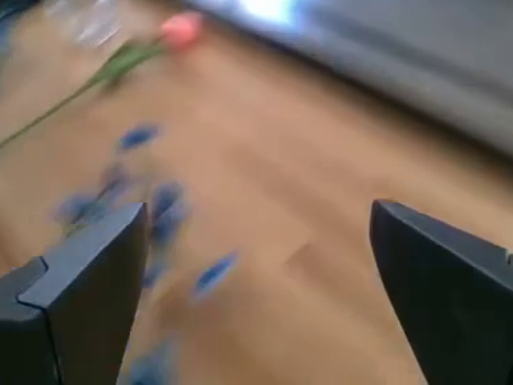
> Let's figure out how wide the pink tulip at column 181, row 27 is. A rough figure will do. Spell it out.
two inches
> For my depth test, please say which of the pink tulip at column 181, row 27 and the blue flower at column 142, row 134 is the farther object.
the pink tulip
